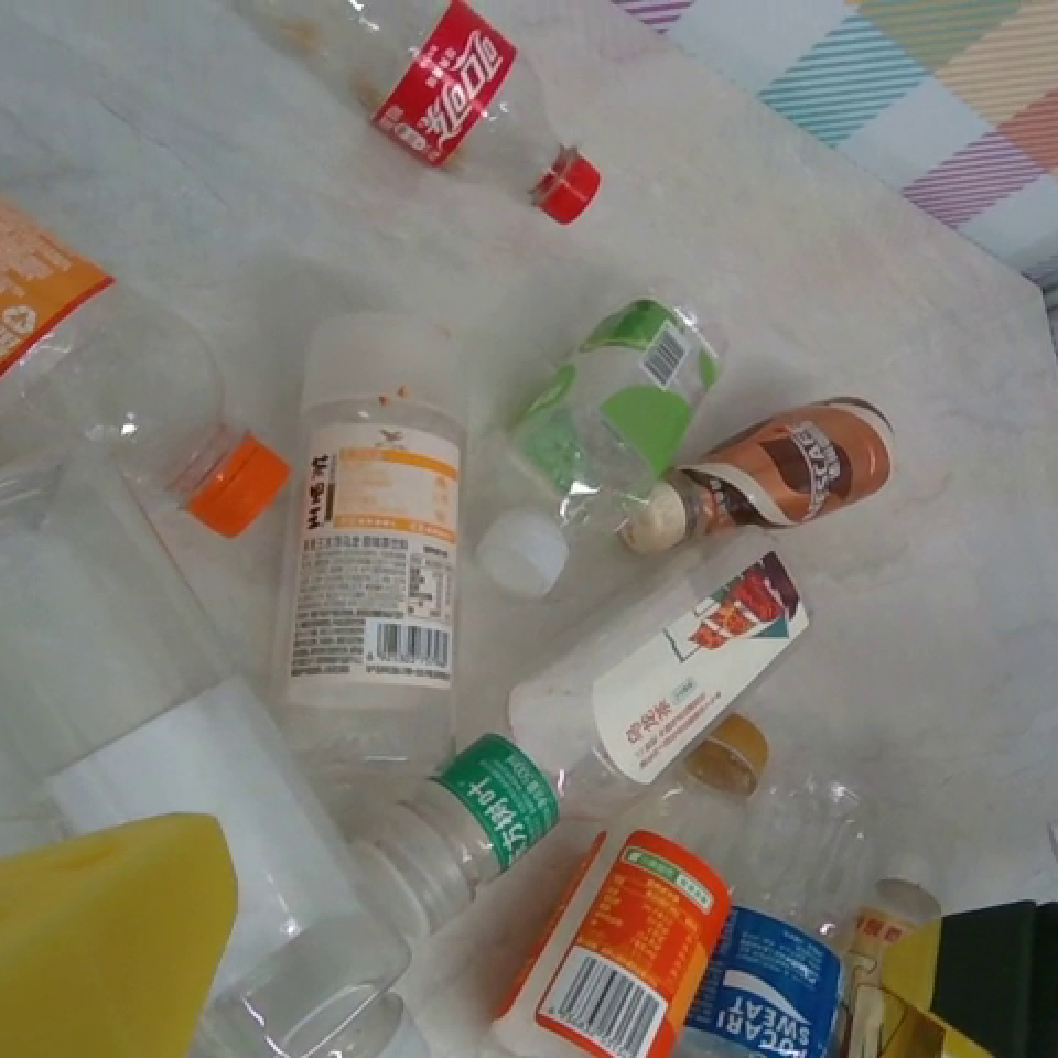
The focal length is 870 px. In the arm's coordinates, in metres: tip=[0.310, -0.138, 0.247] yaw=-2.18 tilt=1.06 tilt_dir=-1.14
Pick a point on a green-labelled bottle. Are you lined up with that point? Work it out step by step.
Green-labelled bottle: pixel (609, 408)
Spot straight below the gripper: (140, 886)
Offset right in the image ≈ 0.119 m
Offset up in the image ≈ 0.176 m
Image right, in the arm's axes = (cos(yaw), sin(yaw)) = (cos(-2.18), sin(-2.18)) = (-0.572, -0.820)
Image up, in the arm's axes = (-sin(yaw), cos(yaw)) = (0.820, -0.572)
Move = offset right × image right + offset up × image up = 0.119 × (-0.572, -0.820) + 0.176 × (0.820, -0.572) = (0.076, -0.198) m
Target = tip + move = (0.310, -0.138) + (0.076, -0.198) = (0.386, -0.336) m
Distance to move = √(0.076² + (-0.198)²) = 0.212 m
Lined up (within 0.02 m)? 0.212 ≥ 0.02, so no
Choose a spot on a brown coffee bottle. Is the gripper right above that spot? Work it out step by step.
Brown coffee bottle: pixel (792, 463)
Spot straight below the gripper: (140, 886)
Offset right in the image ≈ 0.232 m
Offset up in the image ≈ 0.190 m
Image right, in the arm's axes = (cos(yaw), sin(yaw)) = (cos(-2.18), sin(-2.18)) = (-0.572, -0.820)
Image up, in the arm's axes = (-sin(yaw), cos(yaw)) = (0.820, -0.572)
Move = offset right × image right + offset up × image up = 0.232 × (-0.572, -0.820) + 0.190 × (0.820, -0.572) = (0.023, -0.299) m
Target = tip + move = (0.310, -0.138) + (0.023, -0.299) = (0.333, -0.437) m
Distance to move = √(0.023² + (-0.299)²) = 0.300 m
Lined up (within 0.02 m)? 0.300 ≥ 0.02, so no
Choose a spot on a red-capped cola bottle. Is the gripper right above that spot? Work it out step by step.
Red-capped cola bottle: pixel (455, 84)
Spot straight below the gripper: (140, 886)
Offset right in the image ≈ 0.038 m
Offset up in the image ≈ 0.292 m
Image right, in the arm's axes = (cos(yaw), sin(yaw)) = (cos(-2.18), sin(-2.18)) = (-0.572, -0.820)
Image up, in the arm's axes = (-sin(yaw), cos(yaw)) = (0.820, -0.572)
Move = offset right × image right + offset up × image up = 0.038 × (-0.572, -0.820) + 0.292 × (0.820, -0.572) = (0.218, -0.198) m
Target = tip + move = (0.310, -0.138) + (0.218, -0.198) = (0.528, -0.336) m
Distance to move = √(0.218² + (-0.198)²) = 0.294 m
Lined up (within 0.02 m)? 0.294 ≥ 0.02, so no
